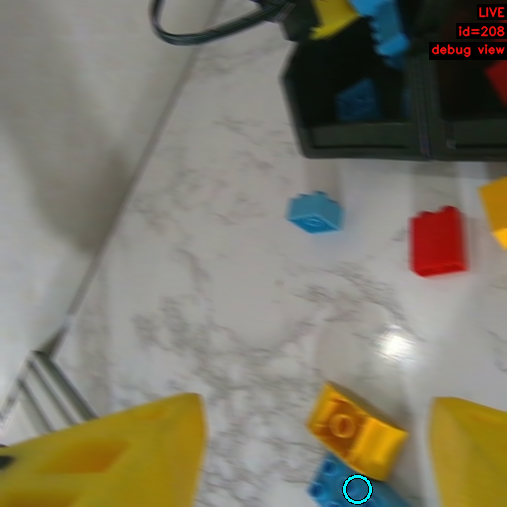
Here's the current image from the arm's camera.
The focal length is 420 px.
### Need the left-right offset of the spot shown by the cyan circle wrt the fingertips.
Right by 2.3 cm.

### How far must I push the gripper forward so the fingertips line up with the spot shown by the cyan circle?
8.9 cm.

